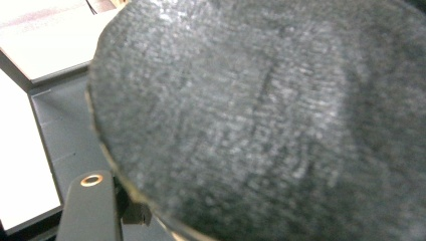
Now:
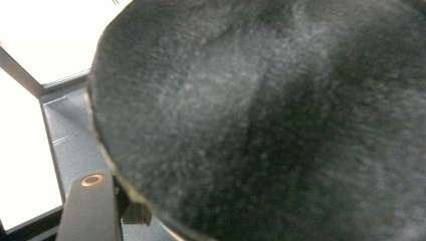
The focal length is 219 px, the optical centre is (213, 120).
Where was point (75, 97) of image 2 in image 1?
[60, 90]
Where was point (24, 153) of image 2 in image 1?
[15, 135]
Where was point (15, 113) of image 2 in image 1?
[6, 105]
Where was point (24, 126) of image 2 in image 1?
[15, 114]
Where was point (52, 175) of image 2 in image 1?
[41, 151]
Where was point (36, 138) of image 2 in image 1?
[26, 123]
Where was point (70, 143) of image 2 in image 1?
[56, 125]
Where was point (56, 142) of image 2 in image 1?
[44, 125]
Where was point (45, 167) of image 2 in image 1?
[34, 145]
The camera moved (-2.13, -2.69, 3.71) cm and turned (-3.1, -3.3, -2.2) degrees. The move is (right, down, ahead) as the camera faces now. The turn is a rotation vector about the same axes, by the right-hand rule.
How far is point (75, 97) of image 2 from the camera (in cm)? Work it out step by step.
Same point in image 1: (60, 90)
Lens distortion: small
With the camera's turn undone = (60, 90) rotated by (3.1, 3.3, 2.2) degrees = (78, 74)
Shift in y = 74 - 97 = -23 px
Pixels from centre = 74 - 120 = -46 px
Depth = (focal length × move down - pixels from centre × move ahead) / shift = (219 × (-2.69) - (-46) × 3.71) / (-23) = (-589.11 - (-170.66)) / (-23) = -418.45 / (-23) = 18.2 cm
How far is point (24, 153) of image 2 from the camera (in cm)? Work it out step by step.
Same point in image 1: (15, 135)
Lens distortion: small
With the camera's turn undone = (15, 135) rotated by (3.1, 3.3, 2.2) degrees = (37, 116)
Shift in y = 116 - 153 = -37 px
Pixels from centre = 116 - 120 = -4 px
Depth = (focal length × move down - pixels from centre × move ahead) / shift = (219 × (-2.69) - (-4) × 3.71) / (-37) = (-589.11 - (-14.84)) / (-37) = -574.27 / (-37) = 15.5 cm
